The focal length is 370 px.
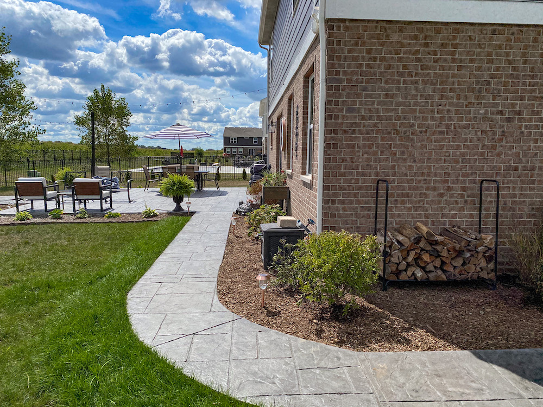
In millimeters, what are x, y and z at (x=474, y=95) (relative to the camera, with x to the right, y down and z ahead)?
(2379, -1261, 4340)

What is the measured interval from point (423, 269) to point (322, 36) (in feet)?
9.37

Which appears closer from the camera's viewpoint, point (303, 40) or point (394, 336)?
point (394, 336)

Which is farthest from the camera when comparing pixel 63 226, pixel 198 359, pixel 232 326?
pixel 63 226

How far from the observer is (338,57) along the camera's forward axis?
4.20 m

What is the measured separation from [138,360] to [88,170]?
18.8 metres

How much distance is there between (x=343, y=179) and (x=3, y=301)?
12.8 ft

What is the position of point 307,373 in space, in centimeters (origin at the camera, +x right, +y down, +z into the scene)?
(25, 118, 258)

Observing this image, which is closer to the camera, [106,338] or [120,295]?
[106,338]

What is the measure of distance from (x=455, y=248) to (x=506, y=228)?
890mm

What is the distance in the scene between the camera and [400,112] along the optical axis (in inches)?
170

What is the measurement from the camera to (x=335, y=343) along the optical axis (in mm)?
3025

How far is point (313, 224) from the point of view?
190 inches

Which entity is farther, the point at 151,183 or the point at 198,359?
the point at 151,183

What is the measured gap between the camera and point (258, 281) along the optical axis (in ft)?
14.6

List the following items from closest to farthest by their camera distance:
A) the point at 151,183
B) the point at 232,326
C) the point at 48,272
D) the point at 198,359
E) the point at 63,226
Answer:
the point at 198,359 → the point at 232,326 → the point at 48,272 → the point at 63,226 → the point at 151,183

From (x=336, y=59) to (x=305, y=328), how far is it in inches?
115

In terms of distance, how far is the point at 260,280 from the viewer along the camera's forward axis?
3621 mm

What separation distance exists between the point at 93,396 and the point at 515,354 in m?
3.04

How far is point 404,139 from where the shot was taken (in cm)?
435

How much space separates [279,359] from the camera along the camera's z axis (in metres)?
2.75

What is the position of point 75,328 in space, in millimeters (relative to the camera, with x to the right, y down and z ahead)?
(-1683, 1069, 3182)

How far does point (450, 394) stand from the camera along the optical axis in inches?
93.0
